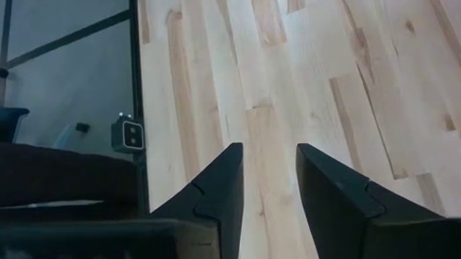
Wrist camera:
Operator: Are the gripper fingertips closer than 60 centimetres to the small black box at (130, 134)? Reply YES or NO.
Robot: YES.
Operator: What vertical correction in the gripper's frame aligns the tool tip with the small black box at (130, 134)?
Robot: Down 15.8 centimetres.
